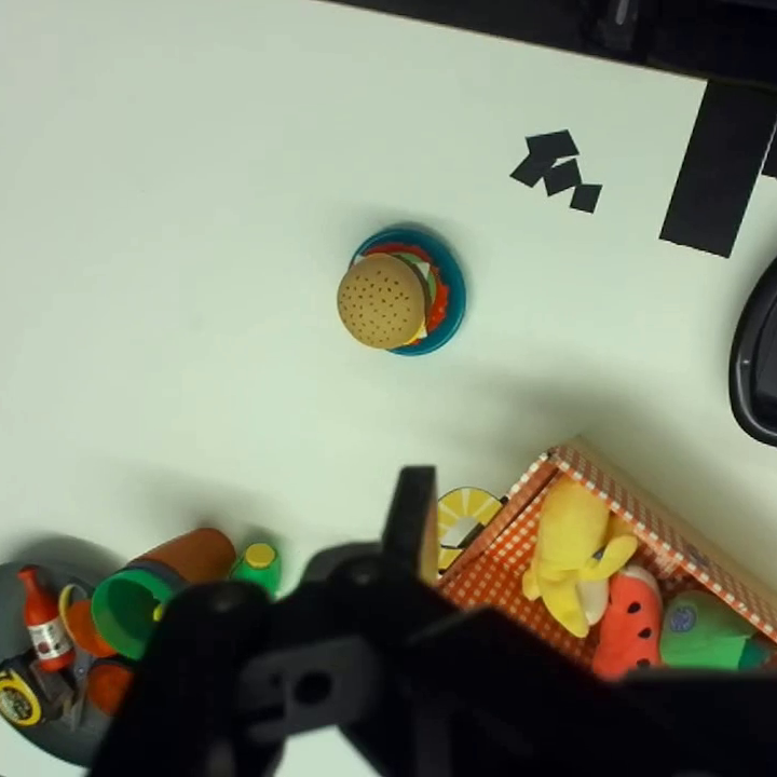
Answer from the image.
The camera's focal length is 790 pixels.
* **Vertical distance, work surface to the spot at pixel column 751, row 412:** 2.7 cm
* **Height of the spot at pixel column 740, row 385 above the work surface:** 2.7 cm
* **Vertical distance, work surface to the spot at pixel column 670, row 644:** 6.7 cm
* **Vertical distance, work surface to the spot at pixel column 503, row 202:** 0.0 cm
